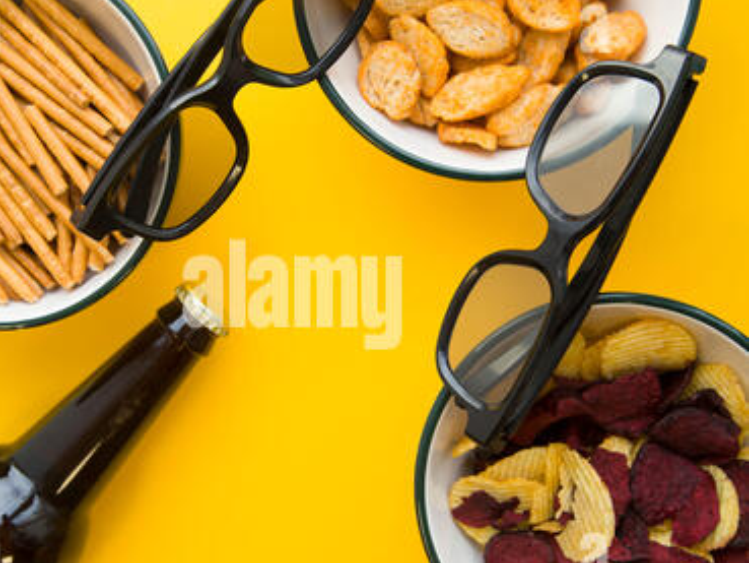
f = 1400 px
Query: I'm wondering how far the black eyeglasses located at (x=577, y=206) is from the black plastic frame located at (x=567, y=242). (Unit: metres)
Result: About 0.016 m apart.
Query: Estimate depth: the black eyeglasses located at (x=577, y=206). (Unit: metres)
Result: 0.482 m or so.
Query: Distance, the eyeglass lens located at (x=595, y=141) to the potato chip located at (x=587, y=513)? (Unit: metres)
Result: I'd say 0.132 m.
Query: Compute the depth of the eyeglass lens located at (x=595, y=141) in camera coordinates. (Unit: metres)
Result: Roughly 0.496 m.
